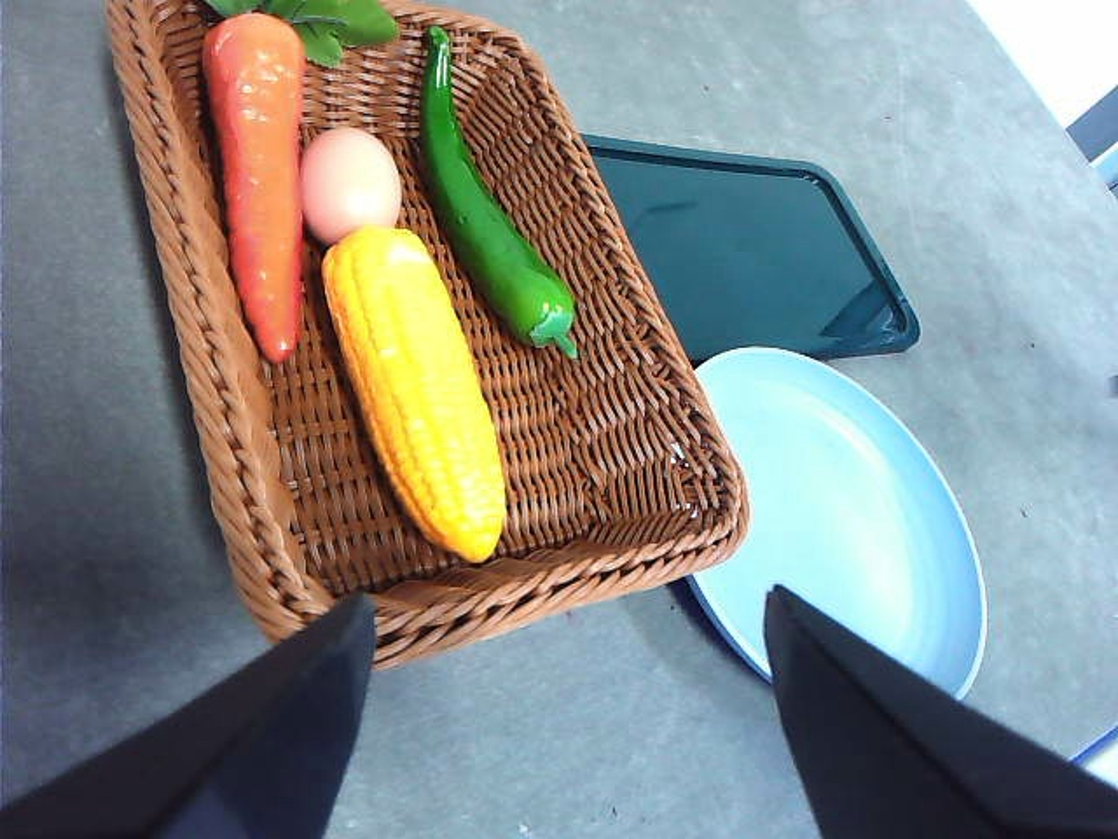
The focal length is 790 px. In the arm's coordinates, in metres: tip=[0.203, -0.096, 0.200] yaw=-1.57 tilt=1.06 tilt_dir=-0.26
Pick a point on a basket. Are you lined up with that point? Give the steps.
Basket: at (687, 495)
Where the gripper would land if it went straight down: (341, 830)
Error right in the image ~ 0.113 m
Error up in the image ~ 0.126 m
Image right, in the arm's axes = (cos(yaw), sin(yaw)) = (cos(-1.57), sin(-1.57)) = (0.001, -1.000)
Image up, in the arm's axes = (-sin(yaw), cos(yaw)) = (1.000, 0.001)
Move = error right * image right + error up * image up = 0.113 * (0.001, -1.000) + 0.126 * (1.000, 0.001) = (0.126, -0.113) m
Goal = tip + move = (0.203, -0.096) + (0.126, -0.113) = (0.329, -0.209) m
Distance to move = sqrt(0.126**2 + (-0.113)**2) = 0.169 m
Lined up (within 0.02 m)? 0.169 >= 0.02, so no
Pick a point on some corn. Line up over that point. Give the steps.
Corn: at (418, 394)
Where the gripper would land if it went straight down: (341, 830)
Error right in the image ~ -0.007 m (measured in the arm's xy plane; from this camera angle, the point appears right of the landing spot)
Error up in the image ~ 0.130 m
Image right, in the arm's axes = (cos(yaw), sin(yaw)) = (cos(-1.57), sin(-1.57)) = (0.001, -1.000)
Image up, in the arm's axes = (-sin(yaw), cos(yaw)) = (1.000, 0.001)
Move = error right * image right + error up * image up = -0.007 * (0.001, -1.000) + 0.130 * (1.000, 0.001) = (0.130, 0.007) m
Goal = tip + move = (0.203, -0.096) + (0.130, 0.007) = (0.333, -0.089) m
Distance to move = sqrt(0.130**2 + 0.007**2) = 0.130 m
Already lined up (within 0.02 m)? 0.130 >= 0.02, so no
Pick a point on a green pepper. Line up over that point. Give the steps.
Green pepper: at (489, 229)
Where the gripper would land if it went straight down: (341, 830)
Error right in the image ~ 0.016 m
Error up in the image ~ 0.244 m
Image right, in the arm's axes = (cos(yaw), sin(yaw)) = (cos(-1.57), sin(-1.57)) = (0.001, -1.000)
Image up, in the arm's axes = (-sin(yaw), cos(yaw)) = (1.000, 0.001)
Move = error right * image right + error up * image up = 0.016 * (0.001, -1.000) + 0.244 * (1.000, 0.001) = (0.244, -0.016) m
Goal = tip + move = (0.203, -0.096) + (0.244, -0.016) = (0.447, -0.112) m
Distance to move = sqrt(0.244**2 + (-0.016)**2) = 0.245 m
Already lined up (within 0.02 m)? 0.245 >= 0.02, so no
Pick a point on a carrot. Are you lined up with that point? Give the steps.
Carrot: at (261, 165)
Where the gripper would land if it went straight down: (341, 830)
Error right in the image ~ -0.081 m
Error up in the image ~ 0.219 m
Image right, in the arm's axes = (cos(yaw), sin(yaw)) = (cos(-1.57), sin(-1.57)) = (0.001, -1.000)
Image up, in the arm's axes = (-sin(yaw), cos(yaw)) = (1.000, 0.001)
Move = error right * image right + error up * image up = -0.081 * (0.001, -1.000) + 0.219 * (1.000, 0.001) = (0.219, 0.081) m
Goal = tip + move = (0.203, -0.096) + (0.219, 0.081) = (0.422, -0.015) m
Distance to move = sqrt(0.219**2 + 0.081**2) = 0.233 m
Lined up (within 0.02 m)? 0.233 >= 0.02, so no
